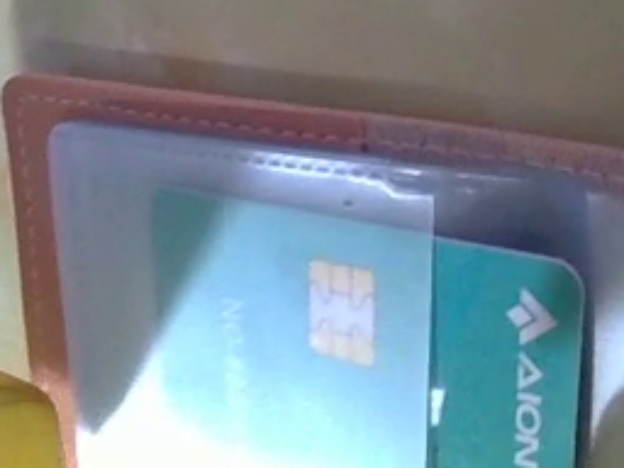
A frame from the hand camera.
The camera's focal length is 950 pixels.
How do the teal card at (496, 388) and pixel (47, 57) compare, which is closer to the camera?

teal card at (496, 388)

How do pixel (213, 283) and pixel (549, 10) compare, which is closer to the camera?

pixel (549, 10)

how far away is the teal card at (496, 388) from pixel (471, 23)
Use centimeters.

3.8

